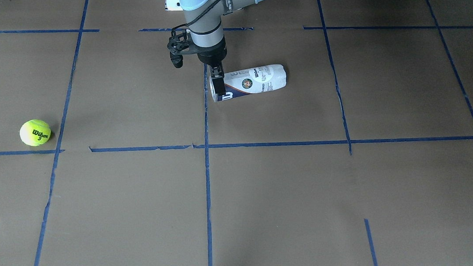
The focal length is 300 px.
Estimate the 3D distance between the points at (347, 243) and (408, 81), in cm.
53.8
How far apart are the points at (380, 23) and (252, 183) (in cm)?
71.5
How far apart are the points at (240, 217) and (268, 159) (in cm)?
17.1
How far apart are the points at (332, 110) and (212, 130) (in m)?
0.358
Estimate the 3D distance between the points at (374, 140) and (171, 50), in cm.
61.1
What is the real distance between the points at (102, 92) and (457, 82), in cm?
109.6
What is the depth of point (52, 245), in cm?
72.1
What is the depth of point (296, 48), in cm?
97.9
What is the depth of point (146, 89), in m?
0.895
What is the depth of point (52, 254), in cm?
71.2
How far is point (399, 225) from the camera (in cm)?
77.1
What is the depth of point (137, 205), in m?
0.761
